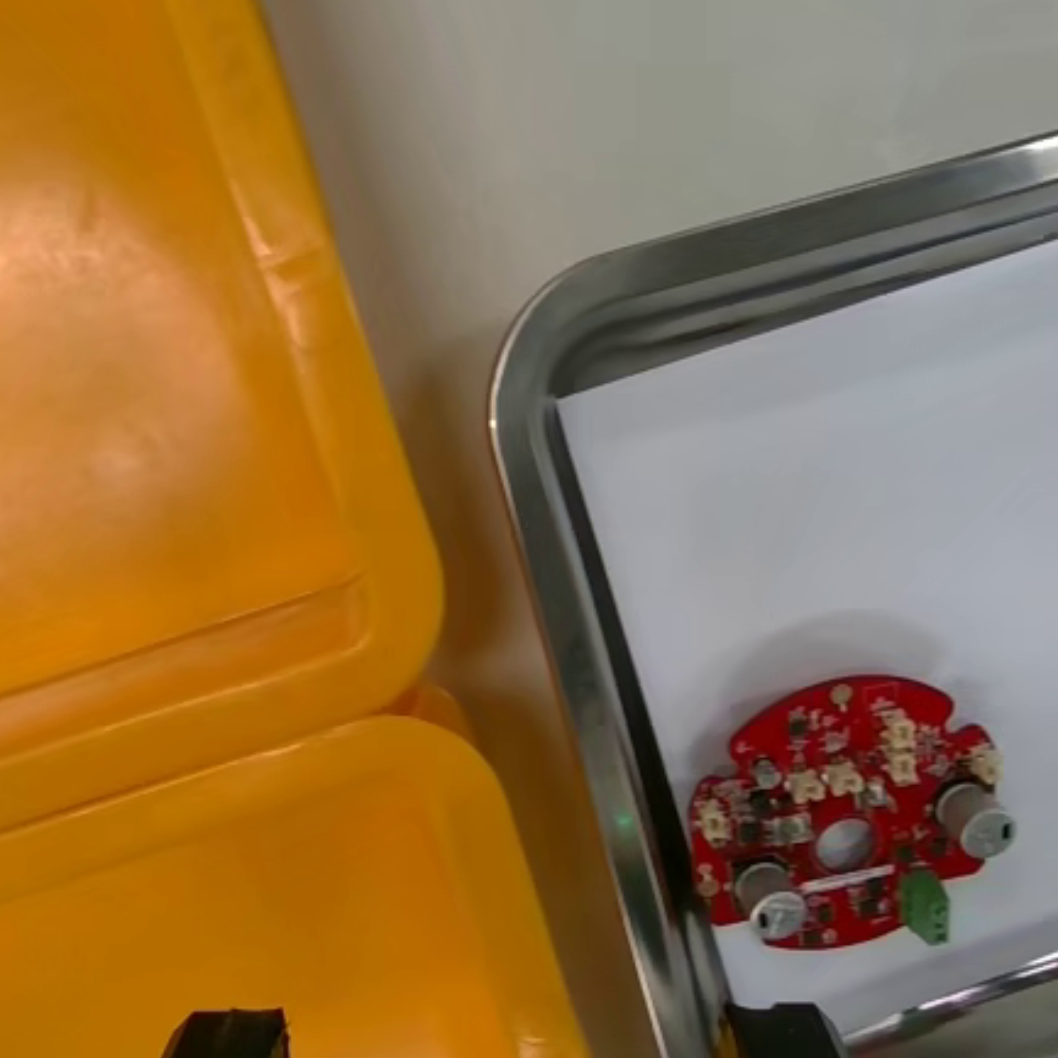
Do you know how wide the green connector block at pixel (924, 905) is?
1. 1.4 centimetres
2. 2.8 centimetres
1. 1.4 centimetres
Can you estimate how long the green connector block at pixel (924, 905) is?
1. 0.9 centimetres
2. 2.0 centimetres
2. 2.0 centimetres
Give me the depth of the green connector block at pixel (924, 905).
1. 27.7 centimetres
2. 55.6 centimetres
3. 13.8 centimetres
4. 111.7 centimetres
1. 27.7 centimetres
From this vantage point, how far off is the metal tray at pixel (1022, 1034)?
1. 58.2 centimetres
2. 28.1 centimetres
2. 28.1 centimetres
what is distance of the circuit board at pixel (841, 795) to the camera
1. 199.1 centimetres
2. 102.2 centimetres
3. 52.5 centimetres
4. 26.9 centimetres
4. 26.9 centimetres
